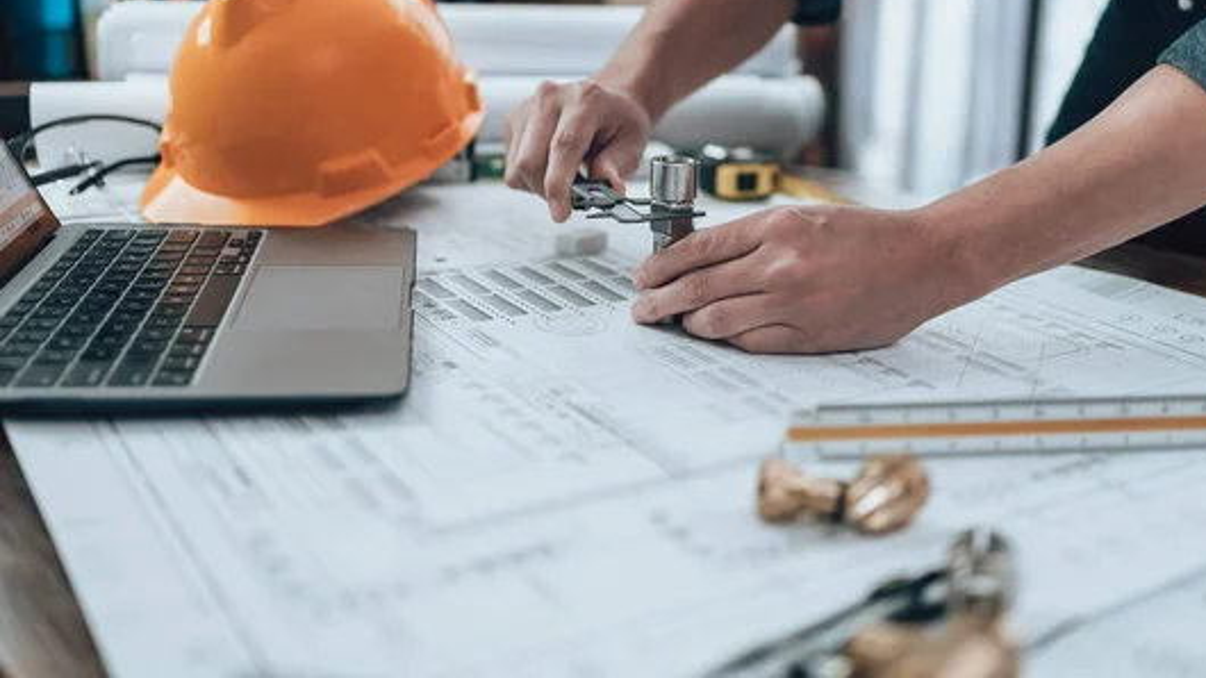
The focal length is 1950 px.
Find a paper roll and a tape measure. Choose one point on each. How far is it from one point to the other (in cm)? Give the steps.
Paper roll: at (686, 123), depth ≈ 166.0 cm
Tape measure: at (754, 176), depth ≈ 151.5 cm
Difference in the image plane ≈ 7.1 cm
Depth difference = 166.0 - 151.5 = 14.5 cm
Straight-line distance = sqrt(difference in the image plane^2 + depth difference^2) = sqrt(7.1^2 + 14.5^2) = 16.1 cm
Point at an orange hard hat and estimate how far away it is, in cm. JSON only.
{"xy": [310, 94], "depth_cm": 137.2}
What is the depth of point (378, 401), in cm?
104.9
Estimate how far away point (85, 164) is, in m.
1.488
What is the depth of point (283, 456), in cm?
99.8
